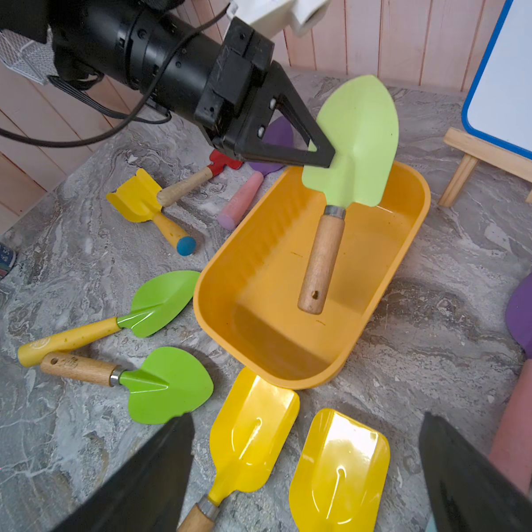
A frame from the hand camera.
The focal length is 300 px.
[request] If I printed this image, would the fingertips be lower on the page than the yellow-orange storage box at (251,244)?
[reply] Yep.
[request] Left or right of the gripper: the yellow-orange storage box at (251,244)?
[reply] Left.
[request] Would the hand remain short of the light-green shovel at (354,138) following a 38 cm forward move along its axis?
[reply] Nope.
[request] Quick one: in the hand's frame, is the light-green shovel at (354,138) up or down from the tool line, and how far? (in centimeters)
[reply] 6.3 cm up.
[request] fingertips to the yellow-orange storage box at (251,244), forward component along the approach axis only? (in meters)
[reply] Roughly 0.246 m.
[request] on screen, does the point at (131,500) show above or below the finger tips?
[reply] Below.
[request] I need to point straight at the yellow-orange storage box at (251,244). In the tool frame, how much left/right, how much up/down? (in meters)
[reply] 0.068 m left, 0.045 m down.
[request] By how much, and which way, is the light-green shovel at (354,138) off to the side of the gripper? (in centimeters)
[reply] 3.6 cm right.
